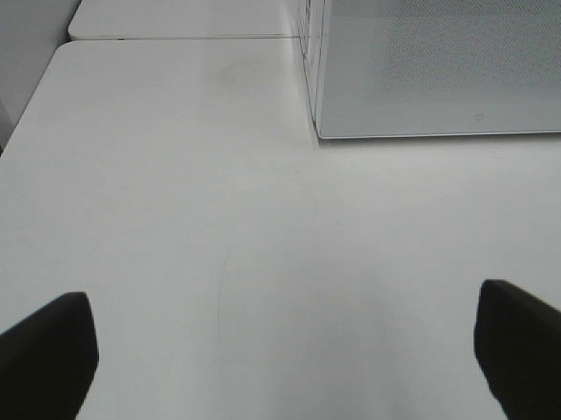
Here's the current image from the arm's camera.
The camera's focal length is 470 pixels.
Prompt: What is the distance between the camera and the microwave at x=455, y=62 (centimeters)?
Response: approx. 46.6 cm

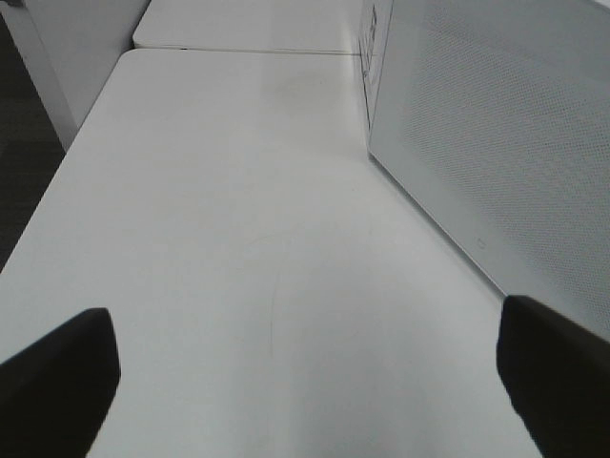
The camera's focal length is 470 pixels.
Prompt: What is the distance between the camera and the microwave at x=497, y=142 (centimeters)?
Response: approx. 36.1 cm

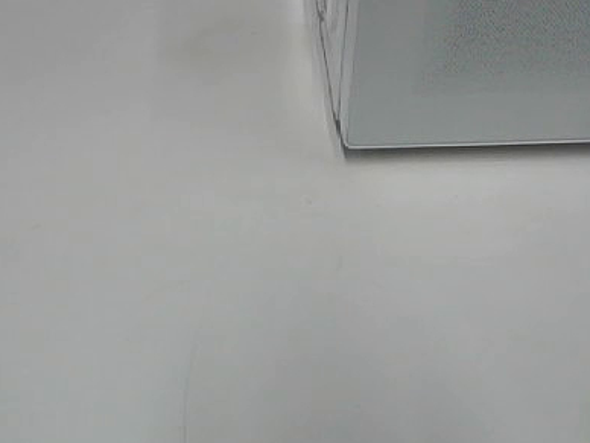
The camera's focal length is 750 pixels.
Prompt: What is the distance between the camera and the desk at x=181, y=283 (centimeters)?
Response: approx. 47.1 cm

